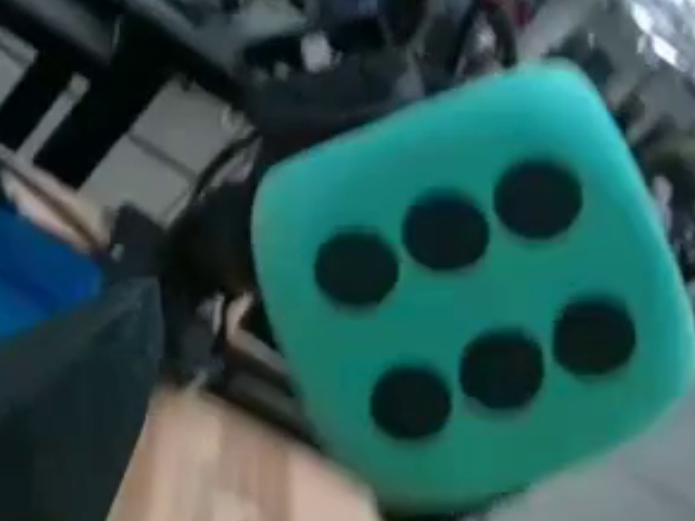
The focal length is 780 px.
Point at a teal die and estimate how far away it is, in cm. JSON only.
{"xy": [469, 276], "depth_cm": 15.8}
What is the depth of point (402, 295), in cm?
15.9
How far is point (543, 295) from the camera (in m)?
0.159
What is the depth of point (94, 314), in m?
0.091
